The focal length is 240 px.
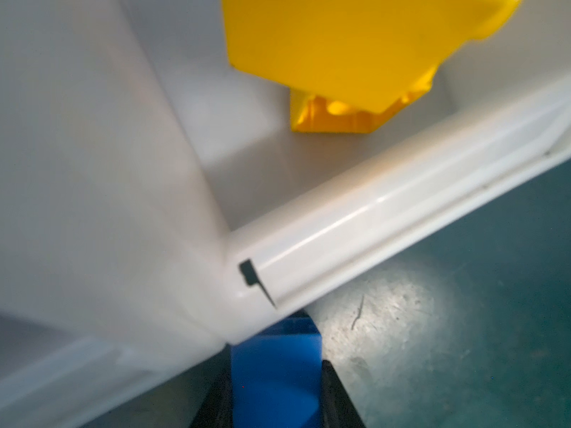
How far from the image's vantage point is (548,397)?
108 mm

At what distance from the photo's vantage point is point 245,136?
9.0cm

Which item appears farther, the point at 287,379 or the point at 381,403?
the point at 381,403

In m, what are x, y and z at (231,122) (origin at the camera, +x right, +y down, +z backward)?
(-0.020, -0.031, -0.090)

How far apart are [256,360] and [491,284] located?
10.3 centimetres

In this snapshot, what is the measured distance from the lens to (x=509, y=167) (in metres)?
0.069

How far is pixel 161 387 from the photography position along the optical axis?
88 mm

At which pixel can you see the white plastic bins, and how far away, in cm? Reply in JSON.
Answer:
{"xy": [380, 222], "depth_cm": 5.9}

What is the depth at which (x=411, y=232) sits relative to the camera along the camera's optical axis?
0.211ft

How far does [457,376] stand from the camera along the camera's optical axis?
0.338 feet

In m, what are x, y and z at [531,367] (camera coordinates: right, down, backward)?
(0.110, 0.064, -0.107)

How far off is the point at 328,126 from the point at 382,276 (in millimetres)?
60

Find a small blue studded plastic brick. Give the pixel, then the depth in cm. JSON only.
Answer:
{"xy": [275, 370], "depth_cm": 7.7}

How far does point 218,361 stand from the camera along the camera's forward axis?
0.090m

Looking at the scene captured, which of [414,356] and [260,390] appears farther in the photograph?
[414,356]

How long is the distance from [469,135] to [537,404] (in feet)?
0.423

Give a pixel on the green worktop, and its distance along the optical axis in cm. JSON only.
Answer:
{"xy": [455, 334], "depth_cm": 10.3}

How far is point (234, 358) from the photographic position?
7.6 cm

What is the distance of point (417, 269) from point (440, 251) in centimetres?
1.2

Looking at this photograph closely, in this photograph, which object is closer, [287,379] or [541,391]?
[287,379]
